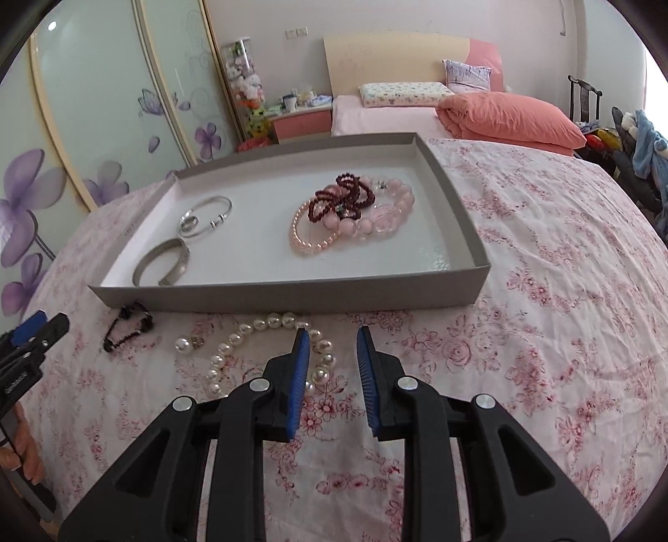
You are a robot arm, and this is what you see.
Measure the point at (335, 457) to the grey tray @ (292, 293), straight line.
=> 88 mm
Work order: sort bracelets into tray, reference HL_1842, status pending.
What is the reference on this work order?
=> The work order's reference is HL_1842.
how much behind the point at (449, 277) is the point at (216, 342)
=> 30 mm
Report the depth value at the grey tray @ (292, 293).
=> 135 mm
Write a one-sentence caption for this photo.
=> A robot gripper reaches toward a pearl bracelet and a tray of jewellery on a floral cloth in a bedroom.
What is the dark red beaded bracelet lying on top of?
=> Pink bracelets
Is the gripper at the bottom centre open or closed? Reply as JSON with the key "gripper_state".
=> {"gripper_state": "open"}
